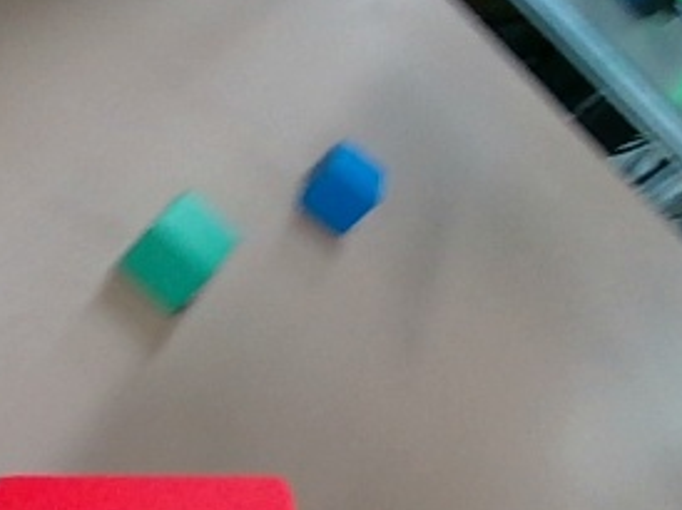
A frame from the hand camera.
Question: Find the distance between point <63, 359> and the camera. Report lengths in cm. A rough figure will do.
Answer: roughly 53 cm

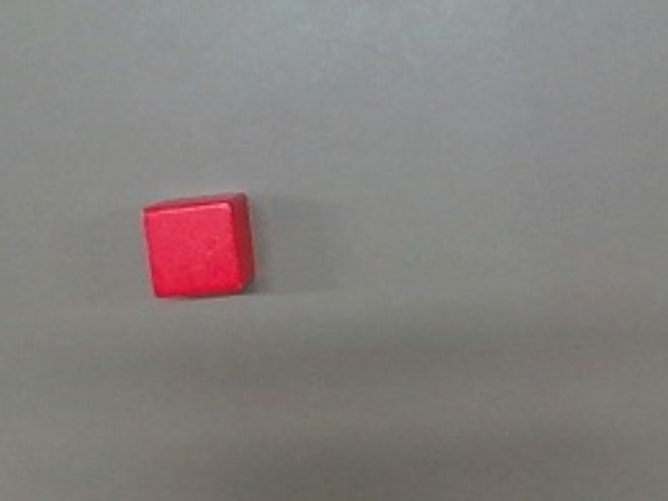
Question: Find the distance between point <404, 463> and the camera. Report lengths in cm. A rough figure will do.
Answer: roughly 59 cm

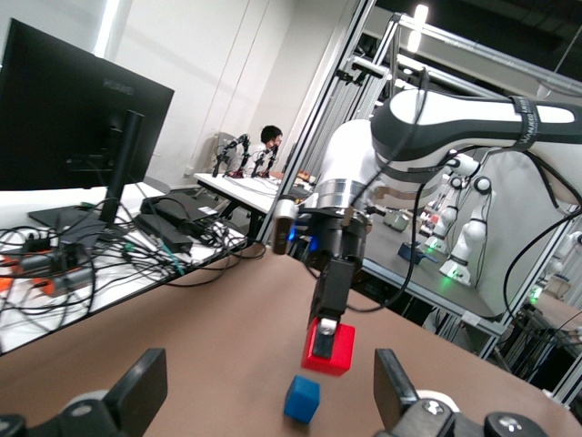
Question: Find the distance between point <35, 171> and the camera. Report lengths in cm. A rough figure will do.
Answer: roughly 75 cm

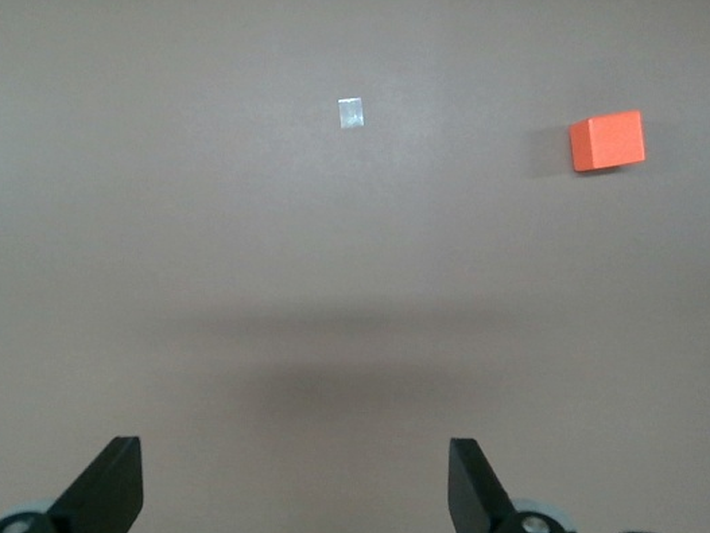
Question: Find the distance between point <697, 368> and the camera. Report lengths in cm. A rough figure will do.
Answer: roughly 58 cm

